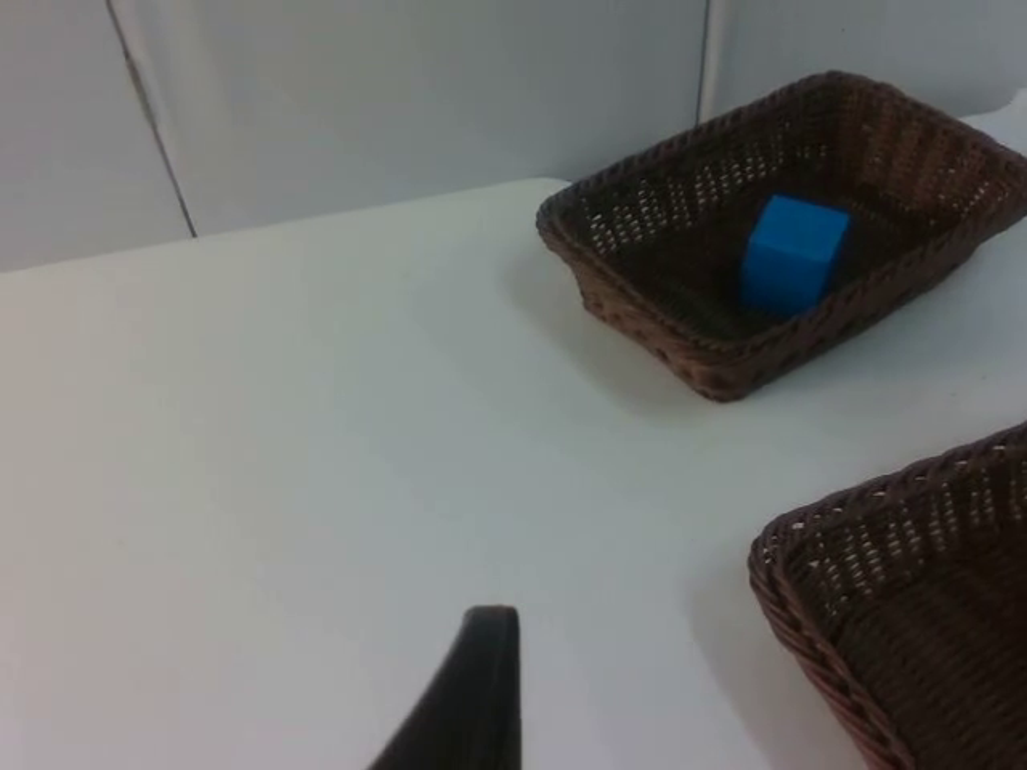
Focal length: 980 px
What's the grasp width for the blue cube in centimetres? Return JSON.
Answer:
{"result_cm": 5.1}
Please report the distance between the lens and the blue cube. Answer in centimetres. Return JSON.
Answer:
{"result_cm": 59.6}
